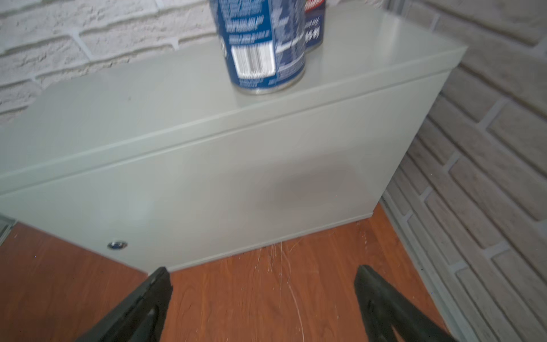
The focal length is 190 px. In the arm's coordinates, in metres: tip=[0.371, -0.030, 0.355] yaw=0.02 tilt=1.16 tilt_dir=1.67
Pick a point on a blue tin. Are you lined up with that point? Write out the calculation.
Blue tin: pixel (259, 26)
Spot straight below the gripper: (294, 318)
Offset right in the image ≈ 0.011 m (as if seen from straight overhead; perspective puts the point's pixel left of the landing spot)
Offset up in the image ≈ 0.153 m
Image right, in the arm's axes = (cos(yaw), sin(yaw)) = (cos(0.02), sin(0.02)) = (1.000, 0.020)
Image up, in the arm's axes = (-sin(yaw), cos(yaw)) = (-0.020, 1.000)
Move = offset right · image right + offset up · image up = 0.011 · (1.000, 0.020) + 0.153 · (-0.020, 1.000) = (0.008, 0.153) m
Goal = tip + move = (0.371, -0.030) + (0.008, 0.153) = (0.379, 0.123) m
Distance to move = √(0.008² + 0.153²) = 0.153 m
Lined up (within 0.02 m)? 0.153 ≥ 0.02, so no
